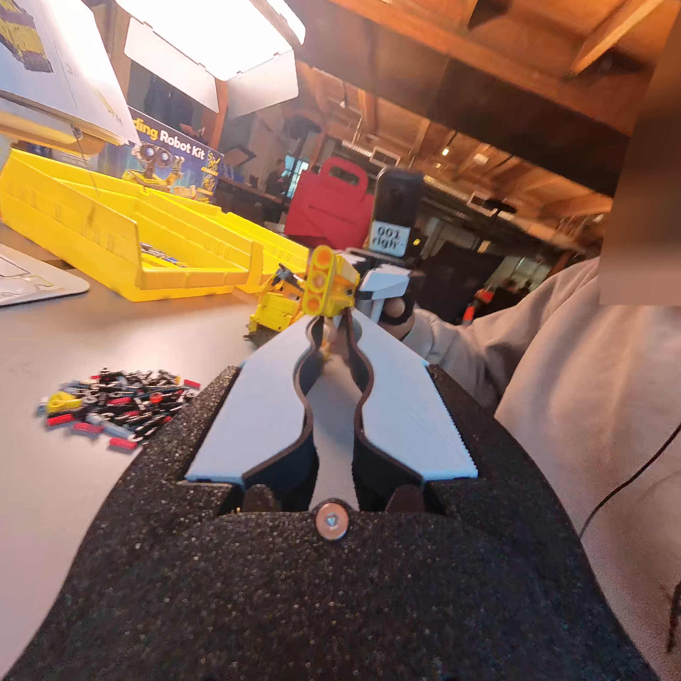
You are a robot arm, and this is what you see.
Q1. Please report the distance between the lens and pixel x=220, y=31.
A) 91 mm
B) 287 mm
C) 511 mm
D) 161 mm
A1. C) 511 mm

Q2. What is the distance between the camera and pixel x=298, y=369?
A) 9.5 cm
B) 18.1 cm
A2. A) 9.5 cm

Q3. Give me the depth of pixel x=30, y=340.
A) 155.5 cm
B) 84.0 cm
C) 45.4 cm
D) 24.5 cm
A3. D) 24.5 cm

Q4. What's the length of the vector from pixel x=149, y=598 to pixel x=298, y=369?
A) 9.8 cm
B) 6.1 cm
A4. B) 6.1 cm

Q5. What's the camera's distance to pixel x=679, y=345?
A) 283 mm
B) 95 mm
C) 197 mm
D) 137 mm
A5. C) 197 mm

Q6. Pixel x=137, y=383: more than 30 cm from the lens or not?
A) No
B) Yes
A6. A) No

